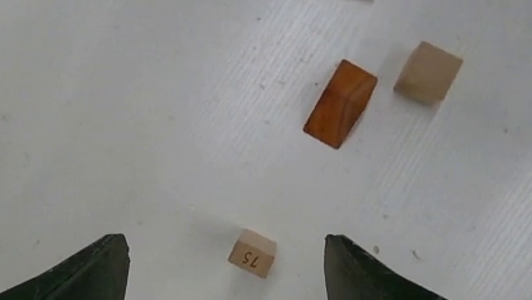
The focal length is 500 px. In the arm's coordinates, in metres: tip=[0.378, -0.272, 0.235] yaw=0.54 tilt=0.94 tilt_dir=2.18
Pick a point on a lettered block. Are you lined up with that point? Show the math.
Lettered block: at (253, 253)
Where the gripper would land if lowered straight down: (260, 226)
Offset right in the image ~ 0.000 m
Offset up in the image ~ -0.013 m
Image right, in the arm's axes = (cos(yaw), sin(yaw)) = (cos(0.54), sin(0.54)) = (0.858, 0.514)
Image up, in the arm's axes = (-sin(yaw), cos(yaw)) = (-0.514, 0.858)
Move = offset right * image right + offset up * image up = 0.000 * (0.858, 0.514) + (-0.013) * (-0.514, 0.858) = (0.007, -0.011) m
Target = tip + move = (0.378, -0.272) + (0.007, -0.011) = (0.385, -0.283) m
Distance to move = sqrt(0.007**2 + (-0.011)**2) = 0.013 m
Lined up (within 0.02 m)? 0.013 < 0.02, so yes
